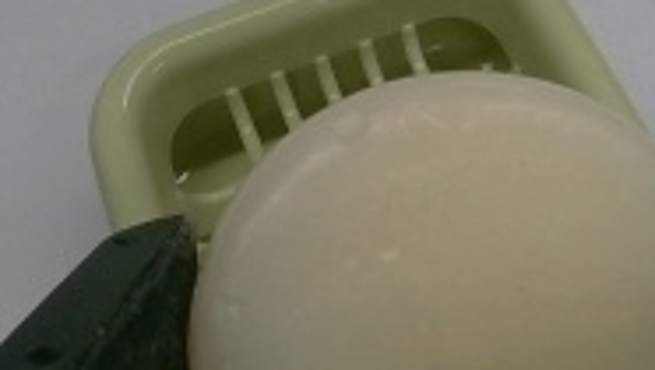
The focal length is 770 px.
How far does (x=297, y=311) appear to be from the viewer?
0.080 m

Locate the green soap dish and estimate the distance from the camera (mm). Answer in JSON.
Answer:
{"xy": [146, 103], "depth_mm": 132}

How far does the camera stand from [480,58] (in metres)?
0.147

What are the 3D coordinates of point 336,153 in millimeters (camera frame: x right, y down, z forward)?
(1, -3, 83)

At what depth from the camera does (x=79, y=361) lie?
0.067m

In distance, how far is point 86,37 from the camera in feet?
0.575

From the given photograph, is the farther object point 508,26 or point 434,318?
point 508,26

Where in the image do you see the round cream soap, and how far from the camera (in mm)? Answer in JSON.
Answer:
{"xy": [473, 354], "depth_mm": 76}

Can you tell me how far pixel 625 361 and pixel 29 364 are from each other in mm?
57

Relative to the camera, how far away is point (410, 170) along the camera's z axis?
0.266ft

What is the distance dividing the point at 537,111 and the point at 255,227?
1.30 inches

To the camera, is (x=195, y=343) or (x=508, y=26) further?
(x=508, y=26)

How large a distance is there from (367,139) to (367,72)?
65 millimetres

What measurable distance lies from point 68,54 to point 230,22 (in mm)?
55

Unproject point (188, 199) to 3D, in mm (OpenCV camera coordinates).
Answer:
(-25, 3, 141)

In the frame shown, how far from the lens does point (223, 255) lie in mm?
85

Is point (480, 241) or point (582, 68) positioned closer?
point (480, 241)

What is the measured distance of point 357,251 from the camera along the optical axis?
0.080 m

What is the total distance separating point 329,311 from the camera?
79 mm
